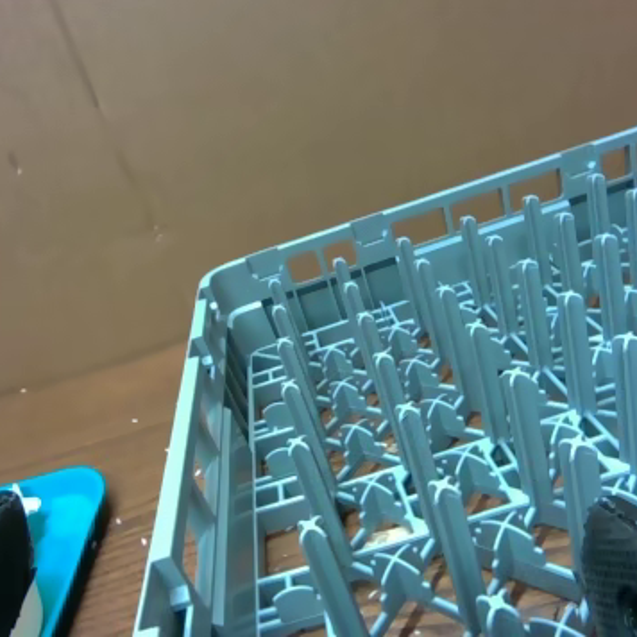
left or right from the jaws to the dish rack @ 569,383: right
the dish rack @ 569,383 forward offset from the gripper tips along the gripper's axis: 216mm
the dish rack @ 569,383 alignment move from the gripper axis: right 152mm and down 105mm
